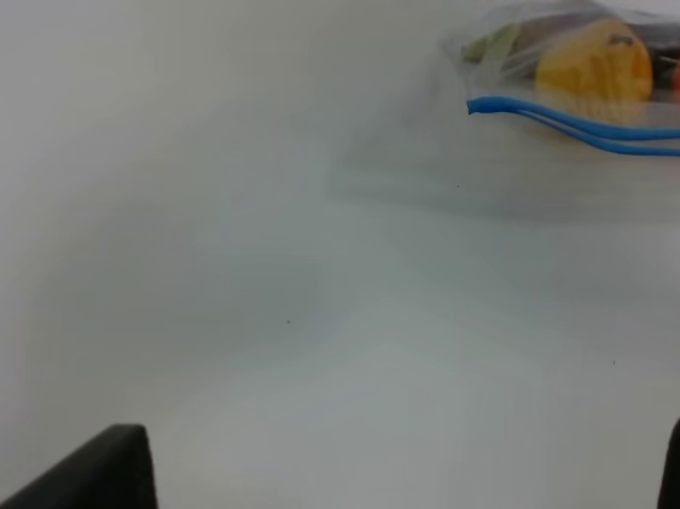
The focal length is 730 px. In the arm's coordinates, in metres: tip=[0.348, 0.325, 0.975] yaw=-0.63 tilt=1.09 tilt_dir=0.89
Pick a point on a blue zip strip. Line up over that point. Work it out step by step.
Blue zip strip: pixel (582, 123)
Where the gripper would land: below the picture
Offset right in the picture ~ 0.144 m
Offset up in the picture ~ 0.345 m
Picture right, in the arm's axes = (cos(yaw), sin(yaw)) = (cos(-0.63), sin(-0.63)) = (0.808, -0.589)
Picture up, in the arm's axes = (-sin(yaw), cos(yaw)) = (0.589, 0.808)
Move = offset right * picture right + offset up * picture up = 0.144 * (0.808, -0.589) + 0.345 * (0.589, 0.808) = (0.320, 0.194) m
Goal = tip + move = (0.348, 0.325) + (0.320, 0.194) = (0.668, 0.519) m
Distance to move = sqrt(0.320**2 + 0.194**2) = 0.374 m
Lined up before the move (within 0.02 m)? 0.374 >= 0.02, so no
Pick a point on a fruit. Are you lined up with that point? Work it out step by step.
Fruit: pixel (593, 75)
Where the gripper would land: below the picture
Offset right in the picture ~ 0.147 m
Offset up in the picture ~ 0.361 m
Picture right, in the arm's axes = (cos(yaw), sin(yaw)) = (cos(-0.63), sin(-0.63)) = (0.808, -0.589)
Picture up, in the arm's axes = (-sin(yaw), cos(yaw)) = (0.589, 0.808)
Move = offset right * picture right + offset up * picture up = 0.147 * (0.808, -0.589) + 0.361 * (0.589, 0.808) = (0.331, 0.205) m
Goal = tip + move = (0.348, 0.325) + (0.331, 0.205) = (0.679, 0.530) m
Distance to move = sqrt(0.331**2 + 0.205**2) = 0.389 m
Lined up (within 0.02 m)? 0.389 >= 0.02, so no
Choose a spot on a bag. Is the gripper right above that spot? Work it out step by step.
Bag: pixel (628, 81)
Where the gripper would land: below the picture
Offset right in the picture ~ 0.167 m
Offset up in the picture ~ 0.353 m
Picture right, in the arm's axes = (cos(yaw), sin(yaw)) = (cos(-0.63), sin(-0.63)) = (0.808, -0.589)
Picture up, in the arm's axes = (-sin(yaw), cos(yaw)) = (0.589, 0.808)
Move = offset right * picture right + offset up * picture up = 0.167 * (0.808, -0.589) + 0.353 * (0.589, 0.808) = (0.343, 0.187) m
Goal = tip + move = (0.348, 0.325) + (0.343, 0.187) = (0.691, 0.512) m
Distance to move = sqrt(0.343**2 + 0.187**2) = 0.391 m
Lined up (within 0.02 m)? 0.391 >= 0.02, so no
